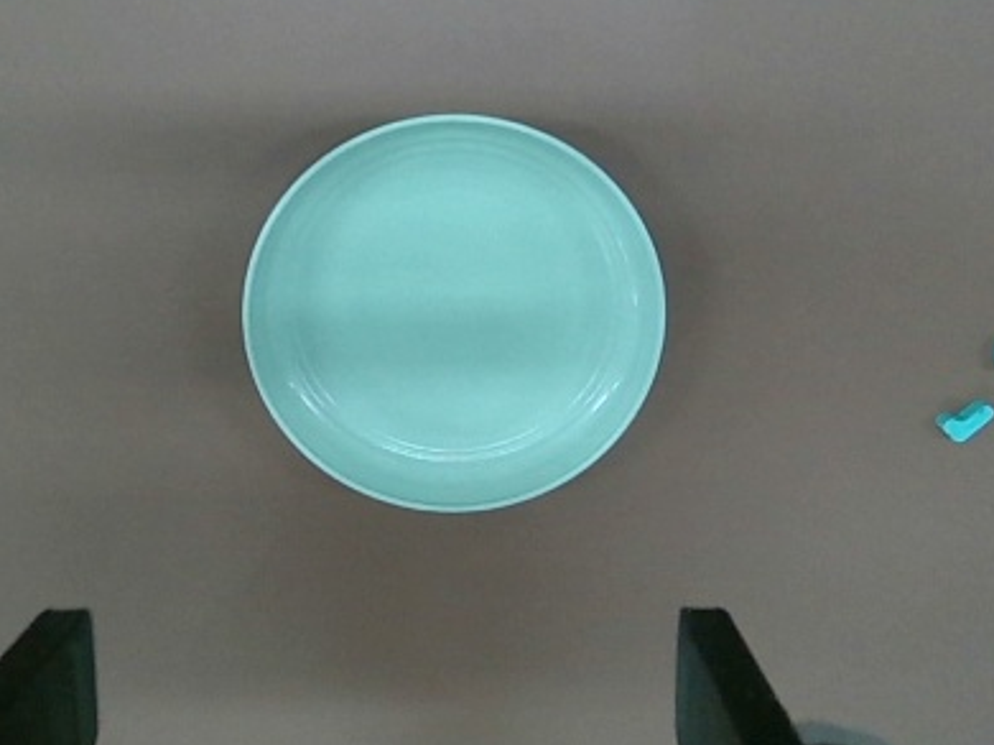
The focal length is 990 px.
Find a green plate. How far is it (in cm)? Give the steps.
Pixel: (457, 284)
Endpoints: (243, 313), (663, 313)
Size in pixels = 663 − 243 = 420 px
True size ≈ 19.7 cm
Distance = focal length × true size / size in pixels = 990 × 19.7 / 420 = 46.4 cm
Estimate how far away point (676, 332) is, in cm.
49.4
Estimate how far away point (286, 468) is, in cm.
51.2
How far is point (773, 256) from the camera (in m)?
0.483
